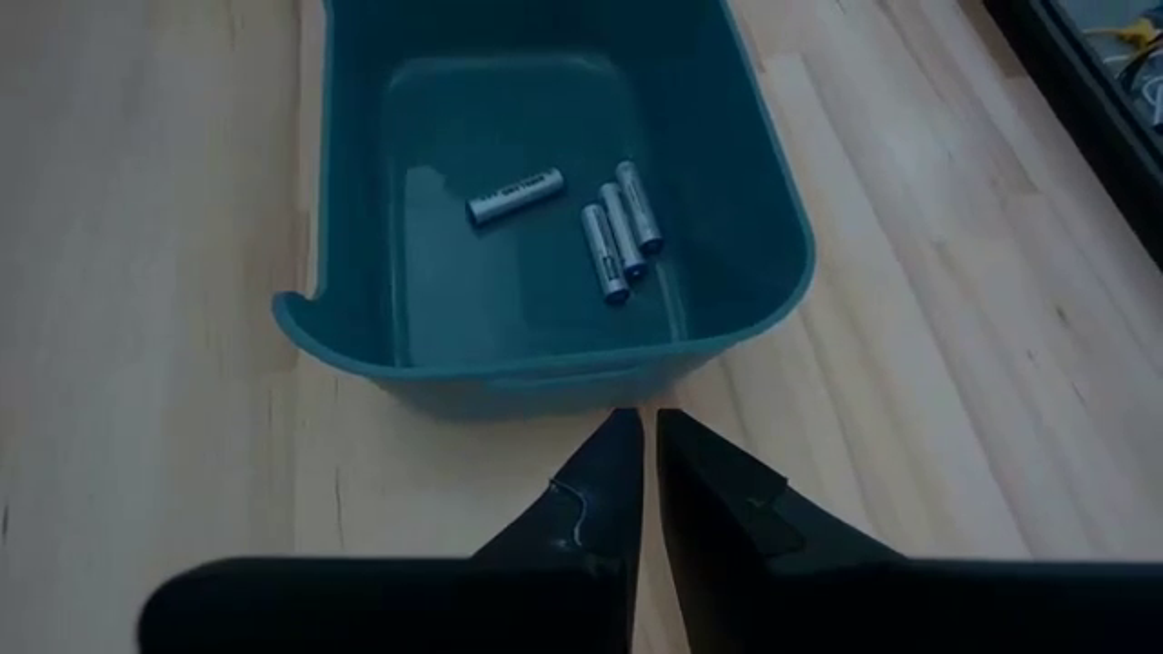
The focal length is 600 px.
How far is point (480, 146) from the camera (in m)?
0.263
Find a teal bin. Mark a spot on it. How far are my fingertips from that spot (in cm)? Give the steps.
Where the fingertips would meet: at (644, 430), depth ≈ 10.9 cm
Teal bin: at (544, 371), depth ≈ 14.7 cm
Forward = object depth − fingertip depth = 14.7 − 10.9 = 3.8 cm
Right of the fingertips ≈ -2.1 cm
Down from the fingertips ≈ -0.8 cm
Total distance = √(forward² + right² + down²) = √(3.8² + (-2.1)² + (-0.8)²) = 4.4 cm
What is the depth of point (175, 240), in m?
0.233
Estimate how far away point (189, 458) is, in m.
0.199
